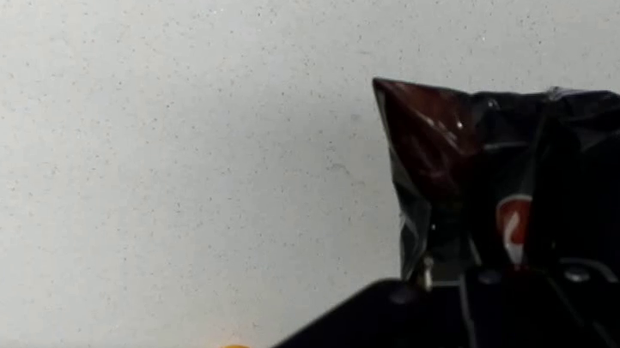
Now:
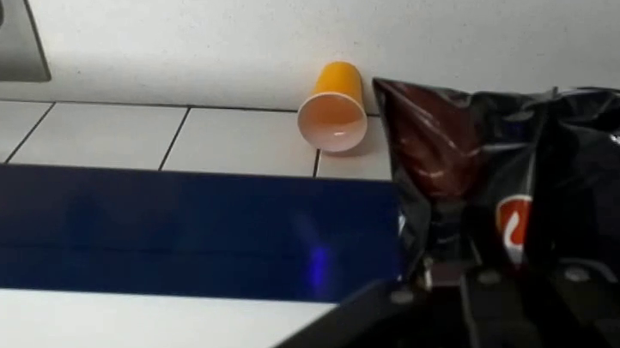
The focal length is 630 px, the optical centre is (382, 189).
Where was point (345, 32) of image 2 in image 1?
[243, 314]
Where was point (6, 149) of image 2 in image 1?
out of view
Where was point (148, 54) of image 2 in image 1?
[2, 339]
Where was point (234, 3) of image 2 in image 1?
[115, 284]
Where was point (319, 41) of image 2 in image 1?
[213, 324]
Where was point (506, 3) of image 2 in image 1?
hidden
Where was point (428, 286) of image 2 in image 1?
on the gripper
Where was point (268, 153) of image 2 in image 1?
out of view
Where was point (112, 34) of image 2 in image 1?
out of view
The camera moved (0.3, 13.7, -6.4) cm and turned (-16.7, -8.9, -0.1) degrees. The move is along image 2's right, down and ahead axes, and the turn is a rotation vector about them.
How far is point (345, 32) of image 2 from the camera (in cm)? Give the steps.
Same point in image 1: (243, 314)
Lens distortion: small
Corrected for the turn = (243, 314) rotated by (16.7, 8.9, 0.1) degrees = (345, 127)
Parallax in y = 127 - 32 = 95 px
Pixels from centre = 127 - 189 = -62 px
Depth = (focal length · move down - pixels from centre · move ahead) / parallax = (630 · 13.7 - (-62) · (-6.4)) / 95 = (8631 - 396.8) / 95 = 8234.2 / 95 = 86.7 cm
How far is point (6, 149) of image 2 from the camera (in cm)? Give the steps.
Same point in image 1: out of view, so can't triangulate
Estimated depth ≈ 82.5 cm
